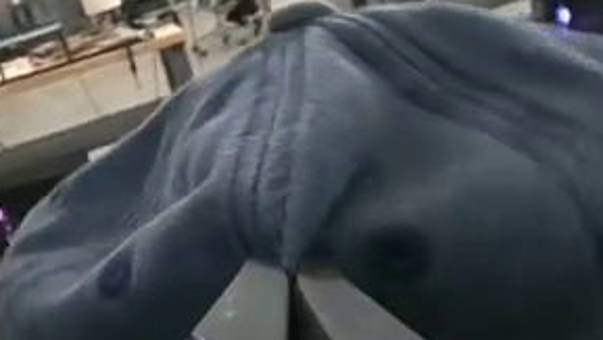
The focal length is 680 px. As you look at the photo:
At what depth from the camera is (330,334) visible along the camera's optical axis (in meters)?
0.078

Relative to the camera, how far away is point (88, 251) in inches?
4.69

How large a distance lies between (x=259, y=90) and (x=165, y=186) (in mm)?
24

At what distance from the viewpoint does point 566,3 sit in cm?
307.3

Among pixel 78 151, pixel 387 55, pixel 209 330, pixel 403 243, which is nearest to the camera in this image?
pixel 209 330

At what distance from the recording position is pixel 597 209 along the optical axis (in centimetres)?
10.6

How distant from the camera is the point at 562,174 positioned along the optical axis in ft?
0.355

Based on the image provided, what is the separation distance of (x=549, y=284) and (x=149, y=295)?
0.195 feet

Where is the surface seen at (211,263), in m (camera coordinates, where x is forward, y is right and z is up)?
(0.101, -0.014, -0.014)

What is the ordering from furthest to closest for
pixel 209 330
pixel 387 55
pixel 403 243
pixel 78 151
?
pixel 78 151 → pixel 387 55 → pixel 403 243 → pixel 209 330

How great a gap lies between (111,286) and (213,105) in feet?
0.121

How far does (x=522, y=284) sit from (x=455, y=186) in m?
0.017

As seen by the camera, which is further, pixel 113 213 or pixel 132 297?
pixel 113 213

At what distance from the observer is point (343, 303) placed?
0.086 meters

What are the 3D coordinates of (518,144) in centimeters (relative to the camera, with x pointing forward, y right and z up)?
(11.1, 3.4, 0.4)

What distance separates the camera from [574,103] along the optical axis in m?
0.117

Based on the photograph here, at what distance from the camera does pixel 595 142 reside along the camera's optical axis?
0.113 m

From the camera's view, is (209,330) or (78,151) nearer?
(209,330)

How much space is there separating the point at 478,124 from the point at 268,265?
0.042 meters

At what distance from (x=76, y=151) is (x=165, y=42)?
58.3 centimetres

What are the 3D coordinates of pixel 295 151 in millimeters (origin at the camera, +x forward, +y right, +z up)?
(103, -1, 3)

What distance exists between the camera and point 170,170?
0.400ft

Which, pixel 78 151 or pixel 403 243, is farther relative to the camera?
pixel 78 151
